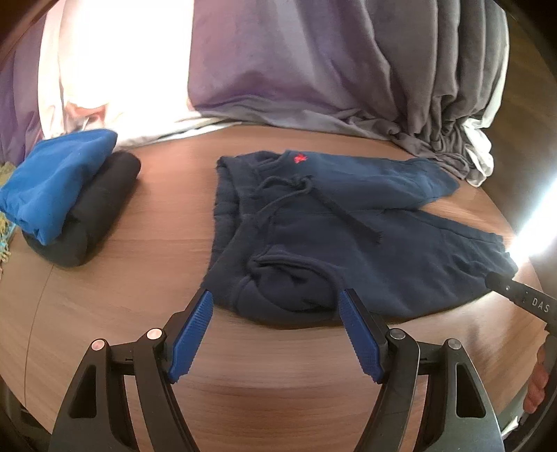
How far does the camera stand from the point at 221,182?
25.8 cm

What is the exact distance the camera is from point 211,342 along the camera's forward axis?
15.2cm

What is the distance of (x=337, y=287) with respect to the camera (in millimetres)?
161

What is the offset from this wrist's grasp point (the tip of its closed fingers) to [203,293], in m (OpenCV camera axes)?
(-0.038, -0.004, -0.024)

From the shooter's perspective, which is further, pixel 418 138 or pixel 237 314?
pixel 418 138

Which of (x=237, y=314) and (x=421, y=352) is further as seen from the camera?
(x=237, y=314)

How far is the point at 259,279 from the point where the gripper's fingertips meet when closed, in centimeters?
4.3

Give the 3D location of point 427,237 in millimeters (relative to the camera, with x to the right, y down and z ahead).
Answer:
(195, 4, 227)

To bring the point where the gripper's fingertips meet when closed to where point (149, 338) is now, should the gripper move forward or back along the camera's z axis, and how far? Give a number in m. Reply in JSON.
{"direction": "back", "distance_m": 0.064}

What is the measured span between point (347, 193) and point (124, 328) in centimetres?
29.4

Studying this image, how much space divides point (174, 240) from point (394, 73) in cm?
53.0

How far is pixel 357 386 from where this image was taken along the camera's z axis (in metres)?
0.131

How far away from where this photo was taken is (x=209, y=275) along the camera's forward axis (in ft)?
0.566

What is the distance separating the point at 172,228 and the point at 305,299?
16.9 cm

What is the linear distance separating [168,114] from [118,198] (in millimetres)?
293

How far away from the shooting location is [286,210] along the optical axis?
0.231m

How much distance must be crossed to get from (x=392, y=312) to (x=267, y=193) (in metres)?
0.184

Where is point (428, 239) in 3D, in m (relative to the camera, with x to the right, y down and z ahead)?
(0.196, 0.006, 0.225)

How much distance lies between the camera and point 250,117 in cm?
44.3

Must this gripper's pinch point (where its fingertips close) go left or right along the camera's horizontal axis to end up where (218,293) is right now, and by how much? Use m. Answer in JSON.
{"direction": "left", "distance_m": 0.047}

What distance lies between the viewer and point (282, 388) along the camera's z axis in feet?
0.431

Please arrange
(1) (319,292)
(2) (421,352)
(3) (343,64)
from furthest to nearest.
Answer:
(3) (343,64), (1) (319,292), (2) (421,352)

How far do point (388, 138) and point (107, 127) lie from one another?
2.389 ft

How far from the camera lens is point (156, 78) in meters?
0.324

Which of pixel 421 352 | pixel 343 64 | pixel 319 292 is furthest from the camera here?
pixel 343 64

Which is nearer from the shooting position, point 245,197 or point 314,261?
point 314,261

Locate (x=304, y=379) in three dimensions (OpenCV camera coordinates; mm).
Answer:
(22, 111, 136)
